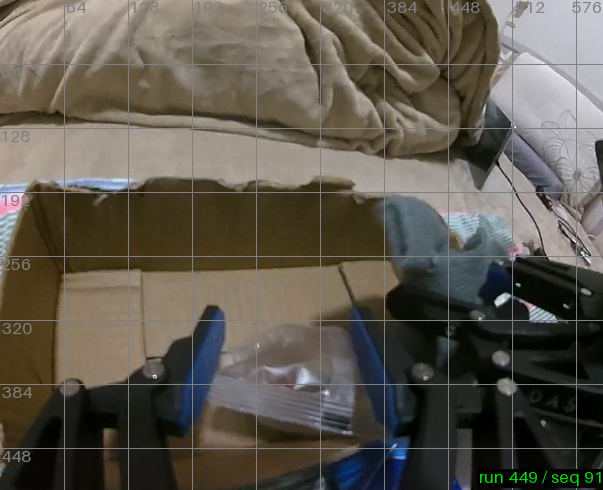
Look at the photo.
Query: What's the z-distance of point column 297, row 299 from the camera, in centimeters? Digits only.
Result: 19
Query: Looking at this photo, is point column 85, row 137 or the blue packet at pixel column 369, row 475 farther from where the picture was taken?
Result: point column 85, row 137
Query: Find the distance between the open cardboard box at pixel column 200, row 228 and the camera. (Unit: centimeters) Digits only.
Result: 15
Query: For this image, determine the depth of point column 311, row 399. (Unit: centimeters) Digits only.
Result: 9
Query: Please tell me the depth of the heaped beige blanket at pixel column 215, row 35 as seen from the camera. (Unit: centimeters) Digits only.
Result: 26
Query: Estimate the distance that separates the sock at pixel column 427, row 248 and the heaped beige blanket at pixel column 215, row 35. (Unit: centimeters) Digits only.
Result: 31
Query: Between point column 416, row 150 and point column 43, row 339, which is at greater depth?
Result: point column 416, row 150
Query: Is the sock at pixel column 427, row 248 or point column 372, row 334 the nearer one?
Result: point column 372, row 334
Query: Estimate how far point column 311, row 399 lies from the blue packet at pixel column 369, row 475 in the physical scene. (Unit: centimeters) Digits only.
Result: 7
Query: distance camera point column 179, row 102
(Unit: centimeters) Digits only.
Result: 29
